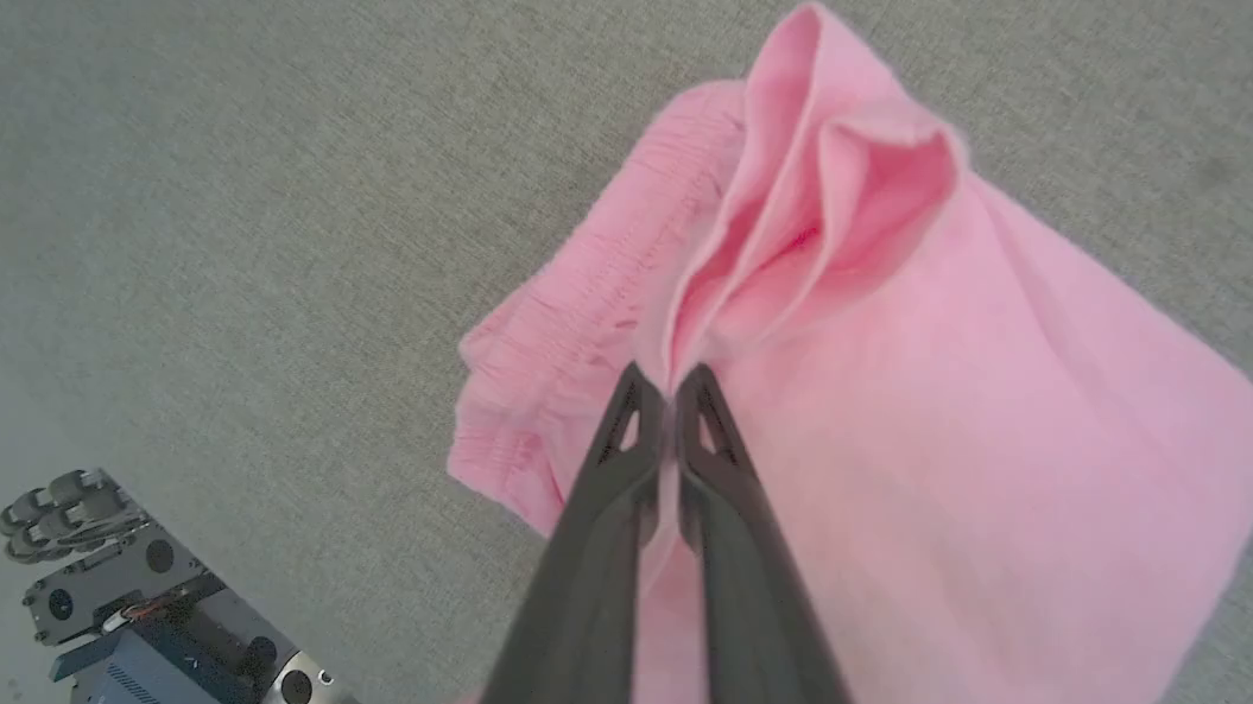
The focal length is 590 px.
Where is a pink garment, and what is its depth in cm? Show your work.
Pixel: (1017, 449)
Endpoints: (596, 204), (1161, 693)
Size in the image = √((1161 - 596)² + (693 - 204)²) = 747 px
Physical size ≈ 20.0 cm
Distance = focal length · physical size / size in the image = 590 · 20.0 / 747 = 15.8 cm
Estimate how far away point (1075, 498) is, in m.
0.149
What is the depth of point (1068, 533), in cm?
14.9
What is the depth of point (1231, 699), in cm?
15.1
